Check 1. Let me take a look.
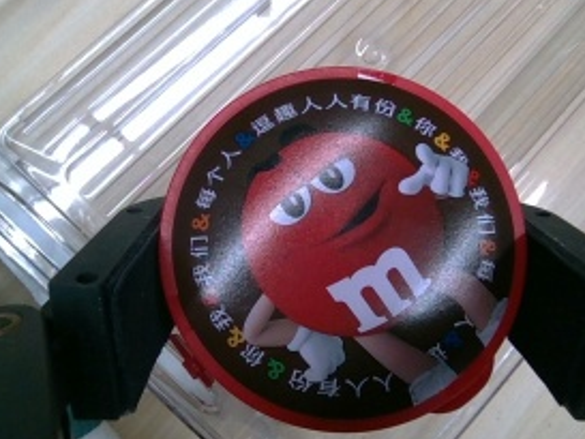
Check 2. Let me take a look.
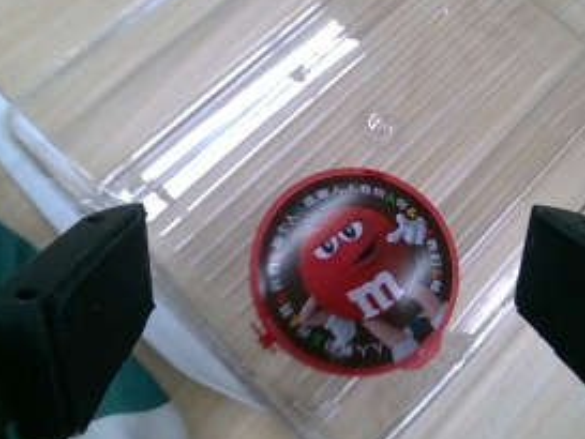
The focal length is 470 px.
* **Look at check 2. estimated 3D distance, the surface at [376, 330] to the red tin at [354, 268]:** 19 mm
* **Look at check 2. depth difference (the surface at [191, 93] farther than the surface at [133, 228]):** 149 mm
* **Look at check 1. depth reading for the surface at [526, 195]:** 191 mm
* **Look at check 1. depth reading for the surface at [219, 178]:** 73 mm
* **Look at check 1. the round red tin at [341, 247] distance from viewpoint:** 69 mm
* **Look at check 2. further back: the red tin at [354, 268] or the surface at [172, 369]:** the surface at [172, 369]
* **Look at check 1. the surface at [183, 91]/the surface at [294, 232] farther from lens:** the surface at [183, 91]
